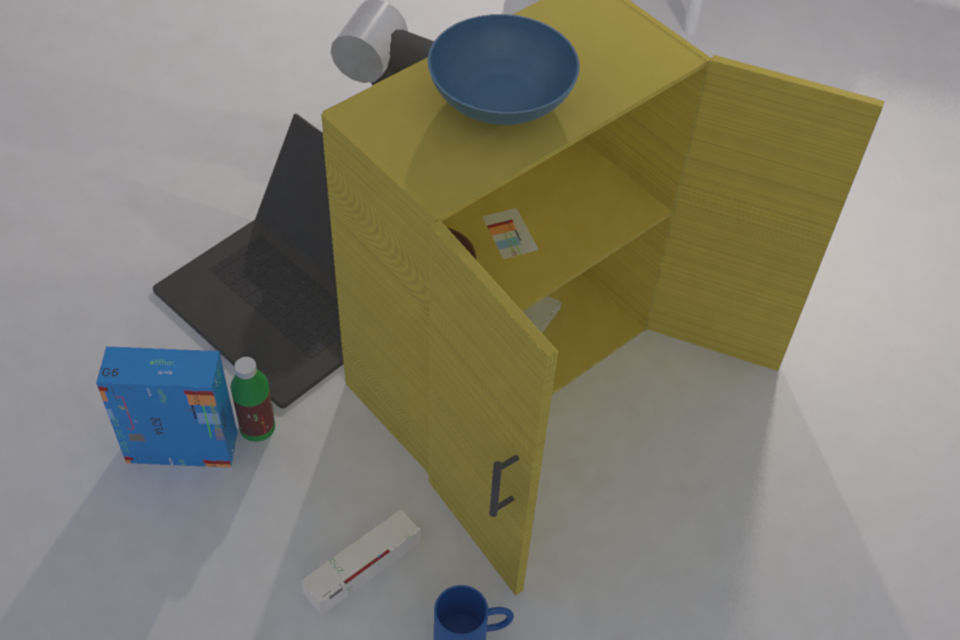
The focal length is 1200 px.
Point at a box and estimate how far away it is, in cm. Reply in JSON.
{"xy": [168, 406], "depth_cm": 169.1}
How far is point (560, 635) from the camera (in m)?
1.67
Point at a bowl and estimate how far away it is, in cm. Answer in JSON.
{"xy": [503, 68], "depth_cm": 152.6}
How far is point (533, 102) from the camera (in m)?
1.49
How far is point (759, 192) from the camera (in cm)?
169.5
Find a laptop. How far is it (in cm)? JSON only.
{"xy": [272, 278], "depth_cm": 203.4}
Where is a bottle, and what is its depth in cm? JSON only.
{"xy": [252, 401], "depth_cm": 176.4}
